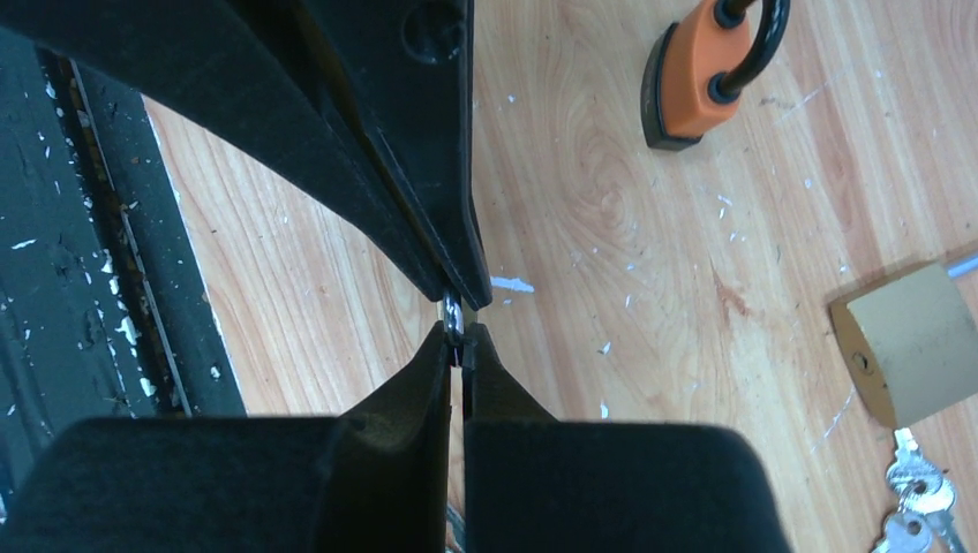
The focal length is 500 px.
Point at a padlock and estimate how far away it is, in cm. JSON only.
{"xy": [904, 322], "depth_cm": 19.5}
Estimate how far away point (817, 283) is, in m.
0.21
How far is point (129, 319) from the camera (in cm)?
19.3
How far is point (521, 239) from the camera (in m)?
0.20
